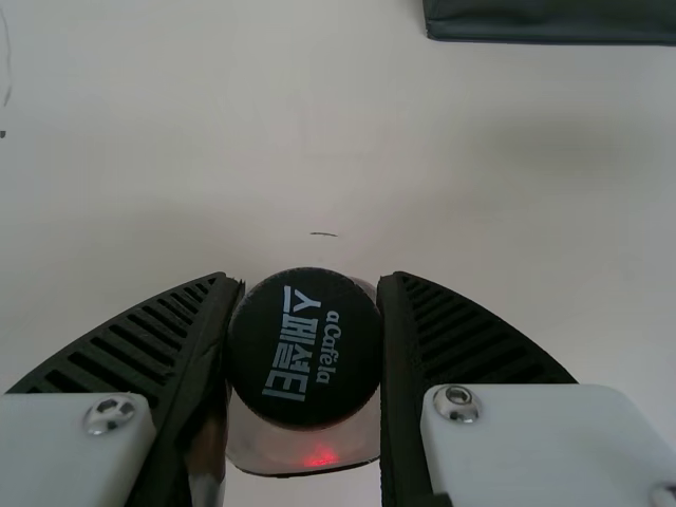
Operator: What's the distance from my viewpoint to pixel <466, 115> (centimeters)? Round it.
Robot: 37 centimeters.
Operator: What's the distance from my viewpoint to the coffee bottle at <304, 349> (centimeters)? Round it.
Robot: 10 centimeters.
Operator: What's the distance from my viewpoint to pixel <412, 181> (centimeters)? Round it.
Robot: 34 centimeters.
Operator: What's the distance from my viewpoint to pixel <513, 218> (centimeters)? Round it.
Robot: 33 centimeters.
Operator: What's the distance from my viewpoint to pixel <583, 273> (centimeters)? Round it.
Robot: 32 centimeters.
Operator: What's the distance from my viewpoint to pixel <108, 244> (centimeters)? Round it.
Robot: 29 centimeters.
